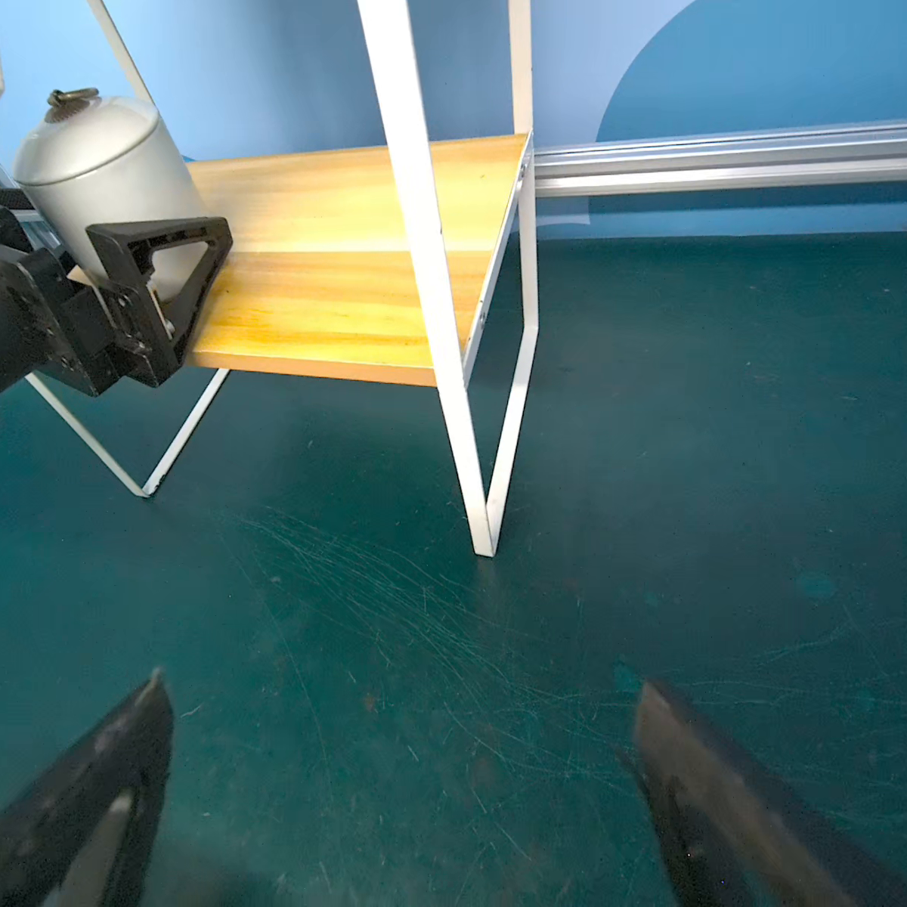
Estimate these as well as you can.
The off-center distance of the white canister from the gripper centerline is 0.14 metres to the left.
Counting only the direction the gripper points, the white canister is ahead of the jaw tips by 0.21 metres.
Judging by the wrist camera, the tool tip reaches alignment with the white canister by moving up.
